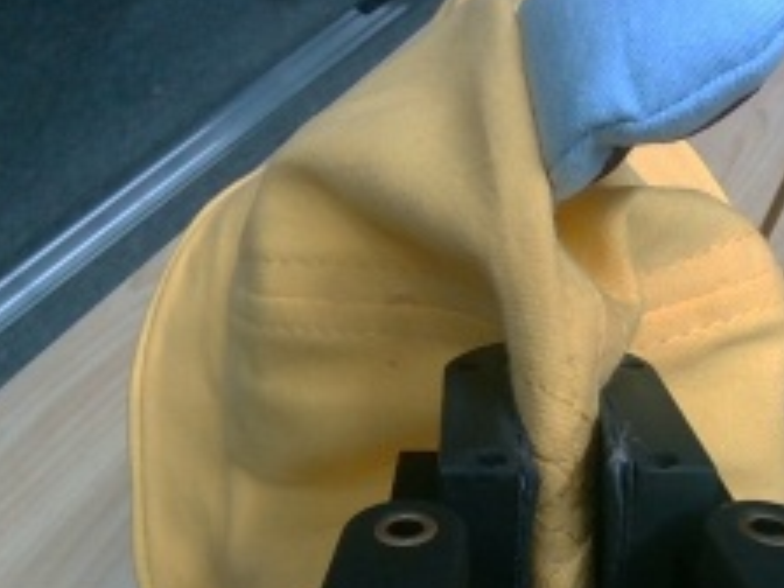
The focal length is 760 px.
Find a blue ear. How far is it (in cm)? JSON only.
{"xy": [659, 50], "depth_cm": 8.3}
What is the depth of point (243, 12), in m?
1.47
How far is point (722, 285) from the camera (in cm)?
13.7
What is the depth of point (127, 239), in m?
1.23
